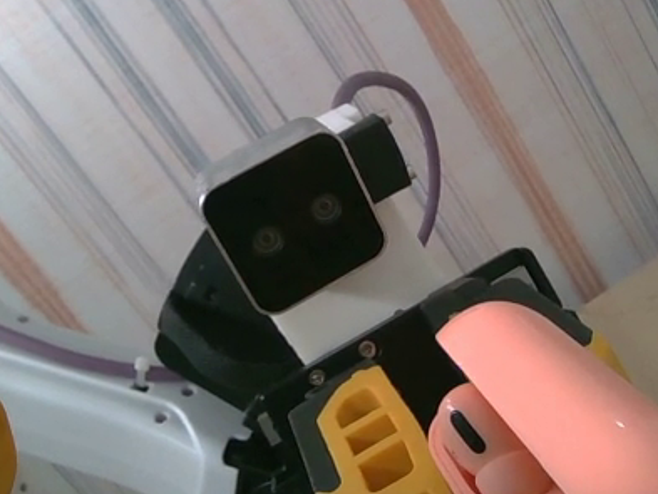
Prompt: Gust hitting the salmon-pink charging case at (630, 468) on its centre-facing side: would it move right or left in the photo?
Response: right

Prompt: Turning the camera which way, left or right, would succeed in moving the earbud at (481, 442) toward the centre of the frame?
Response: right

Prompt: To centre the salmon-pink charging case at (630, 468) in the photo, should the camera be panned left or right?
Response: right

